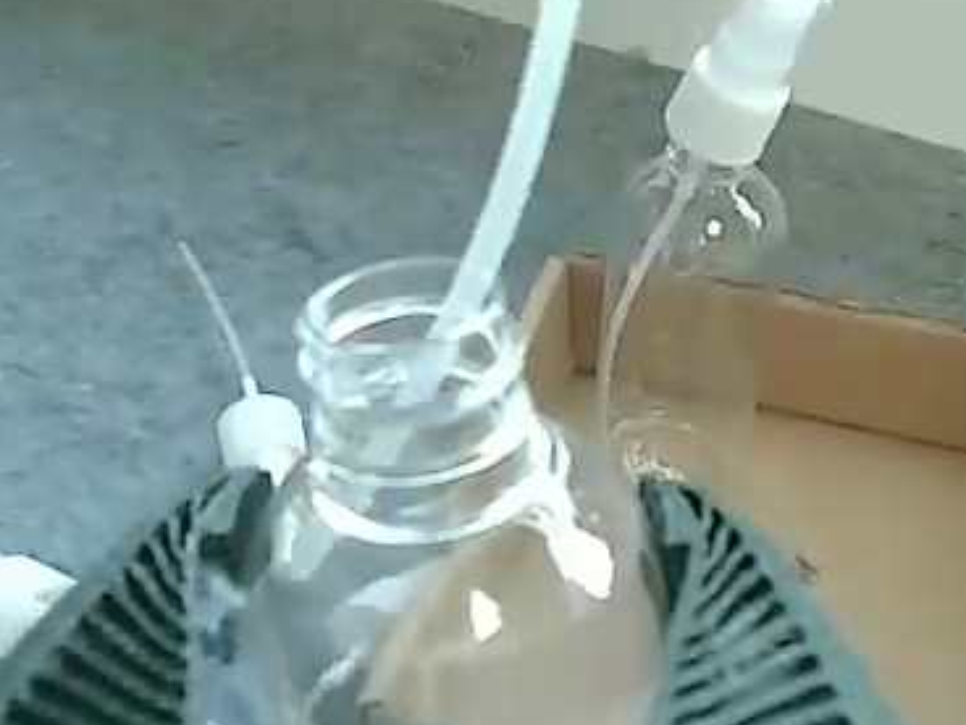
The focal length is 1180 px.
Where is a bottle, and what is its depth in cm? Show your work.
Location: (455, 605)
Edges: (255, 583), (657, 583)
Span in pixels = 657 − 255 = 402 px
Real span ≈ 3.7 cm
Distance from the camera = focal length × real span / span in pixels = 1180 × 3.7 / 402 = 10.9 cm
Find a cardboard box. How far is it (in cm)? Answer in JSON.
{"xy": [959, 484], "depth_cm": 32.3}
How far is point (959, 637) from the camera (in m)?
0.284
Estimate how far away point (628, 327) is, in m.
0.302
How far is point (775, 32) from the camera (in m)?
0.238
